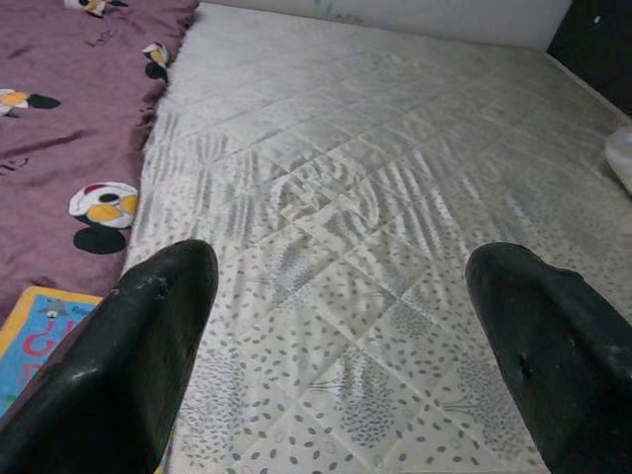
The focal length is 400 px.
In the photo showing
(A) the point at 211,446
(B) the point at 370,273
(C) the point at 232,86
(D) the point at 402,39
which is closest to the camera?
(A) the point at 211,446

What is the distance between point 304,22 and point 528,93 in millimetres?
701

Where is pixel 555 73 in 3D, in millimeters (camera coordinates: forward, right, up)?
(1290, 757, 531)

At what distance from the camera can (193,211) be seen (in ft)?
1.884

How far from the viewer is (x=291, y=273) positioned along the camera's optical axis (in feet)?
1.714

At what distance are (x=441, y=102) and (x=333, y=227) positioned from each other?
1.891 ft

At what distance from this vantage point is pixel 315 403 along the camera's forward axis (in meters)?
0.406

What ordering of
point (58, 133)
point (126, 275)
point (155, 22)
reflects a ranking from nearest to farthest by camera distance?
point (126, 275)
point (58, 133)
point (155, 22)

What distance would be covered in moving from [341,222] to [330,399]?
0.896 feet

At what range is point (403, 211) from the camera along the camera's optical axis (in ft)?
2.127

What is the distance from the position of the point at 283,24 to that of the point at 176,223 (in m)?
0.900

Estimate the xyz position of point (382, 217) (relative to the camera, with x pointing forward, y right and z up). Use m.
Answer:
(0.630, 0.097, 0.031)

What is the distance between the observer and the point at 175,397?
0.255ft

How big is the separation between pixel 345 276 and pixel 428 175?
31.2 cm

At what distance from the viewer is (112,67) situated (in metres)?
0.783

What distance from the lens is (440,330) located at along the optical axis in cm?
49.3

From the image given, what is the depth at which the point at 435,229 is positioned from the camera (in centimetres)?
63.0

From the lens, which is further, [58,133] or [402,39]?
[402,39]

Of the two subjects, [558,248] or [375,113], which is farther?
[375,113]

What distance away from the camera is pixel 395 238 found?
0.600m

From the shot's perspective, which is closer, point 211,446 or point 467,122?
point 211,446

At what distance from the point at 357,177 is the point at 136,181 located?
1.157 ft

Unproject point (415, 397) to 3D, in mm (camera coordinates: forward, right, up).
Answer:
(426, 101, -170)
